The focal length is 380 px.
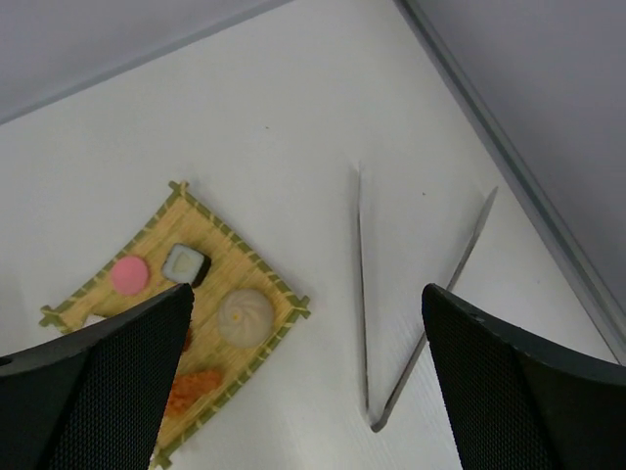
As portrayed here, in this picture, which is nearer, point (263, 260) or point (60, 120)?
point (263, 260)

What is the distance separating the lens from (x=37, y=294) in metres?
0.454

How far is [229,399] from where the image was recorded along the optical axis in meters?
0.385

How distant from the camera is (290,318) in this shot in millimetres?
391

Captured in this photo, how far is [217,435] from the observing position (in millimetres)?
387

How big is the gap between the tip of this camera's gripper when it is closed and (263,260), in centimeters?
27.7

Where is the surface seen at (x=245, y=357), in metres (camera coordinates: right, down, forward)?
(-0.070, 0.124, 0.397)

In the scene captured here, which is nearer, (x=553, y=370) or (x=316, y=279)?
(x=553, y=370)

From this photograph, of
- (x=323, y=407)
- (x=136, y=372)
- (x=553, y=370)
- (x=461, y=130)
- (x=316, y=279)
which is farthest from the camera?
(x=461, y=130)

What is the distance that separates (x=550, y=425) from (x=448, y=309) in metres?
0.053

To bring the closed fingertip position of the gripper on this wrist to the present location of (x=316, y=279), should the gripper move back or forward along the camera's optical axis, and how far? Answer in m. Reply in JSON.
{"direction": "forward", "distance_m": 0.271}

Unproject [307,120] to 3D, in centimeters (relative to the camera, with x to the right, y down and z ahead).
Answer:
(-0.6, -14.5, 47.6)

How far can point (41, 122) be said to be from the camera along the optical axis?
52.5 centimetres

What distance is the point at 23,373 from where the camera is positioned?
0.065 metres

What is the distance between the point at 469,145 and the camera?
443 mm

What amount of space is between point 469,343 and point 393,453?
31.5cm

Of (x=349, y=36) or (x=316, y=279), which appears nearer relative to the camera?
(x=316, y=279)

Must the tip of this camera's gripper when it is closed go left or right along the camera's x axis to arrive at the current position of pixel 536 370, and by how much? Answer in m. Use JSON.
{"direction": "right", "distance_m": 0.048}

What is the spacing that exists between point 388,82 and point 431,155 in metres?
0.113

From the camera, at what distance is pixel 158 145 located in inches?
19.35

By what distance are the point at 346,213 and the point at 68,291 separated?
34.0 centimetres

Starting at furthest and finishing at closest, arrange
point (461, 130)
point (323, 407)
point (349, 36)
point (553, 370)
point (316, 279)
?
point (349, 36), point (461, 130), point (316, 279), point (323, 407), point (553, 370)

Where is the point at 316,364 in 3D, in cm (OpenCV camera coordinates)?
(0.4, 13.0, 39.5)

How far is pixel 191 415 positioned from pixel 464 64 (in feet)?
1.697

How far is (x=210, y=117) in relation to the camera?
1.621 ft

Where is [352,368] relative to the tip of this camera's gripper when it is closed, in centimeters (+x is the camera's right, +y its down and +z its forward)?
(4.4, 11.3, 24.1)

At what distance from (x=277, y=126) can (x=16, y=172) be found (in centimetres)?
35.8
